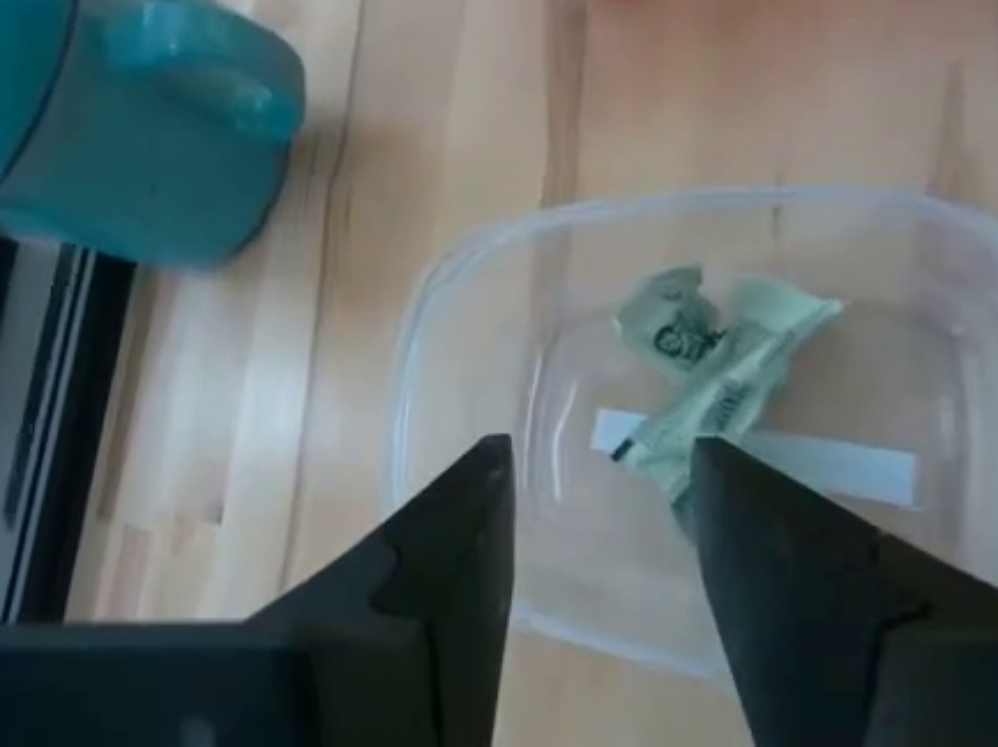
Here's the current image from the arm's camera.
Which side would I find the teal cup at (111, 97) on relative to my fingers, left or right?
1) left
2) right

1

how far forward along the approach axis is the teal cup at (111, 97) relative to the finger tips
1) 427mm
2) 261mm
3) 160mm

3

